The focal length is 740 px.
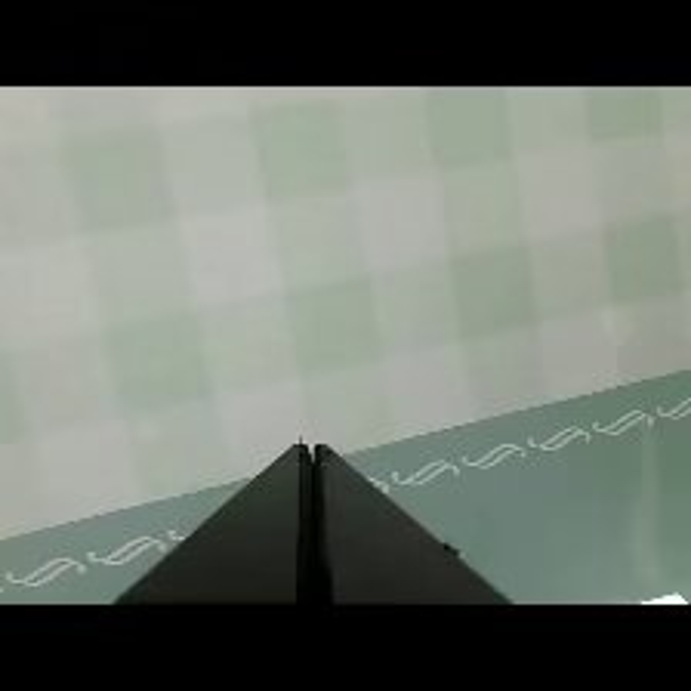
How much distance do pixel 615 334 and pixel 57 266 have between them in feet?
0.847

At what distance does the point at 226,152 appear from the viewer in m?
0.315

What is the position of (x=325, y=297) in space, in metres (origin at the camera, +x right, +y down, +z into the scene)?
(0.001, -0.027, 0.330)

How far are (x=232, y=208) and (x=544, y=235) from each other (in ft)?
0.478

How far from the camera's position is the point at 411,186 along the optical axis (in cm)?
33.3

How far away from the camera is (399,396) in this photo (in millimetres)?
341

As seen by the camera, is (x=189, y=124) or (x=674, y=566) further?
(x=674, y=566)

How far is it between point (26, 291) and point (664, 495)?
316 millimetres

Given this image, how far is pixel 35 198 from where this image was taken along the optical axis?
0.302 meters

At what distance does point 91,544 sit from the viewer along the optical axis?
1.049 ft

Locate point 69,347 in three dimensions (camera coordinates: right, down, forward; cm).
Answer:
(-10.6, -0.4, 31.0)

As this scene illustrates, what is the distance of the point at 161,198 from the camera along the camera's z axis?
0.312 m

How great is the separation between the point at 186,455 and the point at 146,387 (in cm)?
3.5

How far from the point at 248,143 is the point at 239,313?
0.073 m

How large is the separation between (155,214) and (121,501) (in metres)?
0.124

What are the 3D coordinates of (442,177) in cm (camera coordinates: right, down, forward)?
(5.4, -8.2, 33.5)

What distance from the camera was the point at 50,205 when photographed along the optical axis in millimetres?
303

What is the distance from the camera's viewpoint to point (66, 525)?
1.040ft

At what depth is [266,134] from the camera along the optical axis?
318 mm
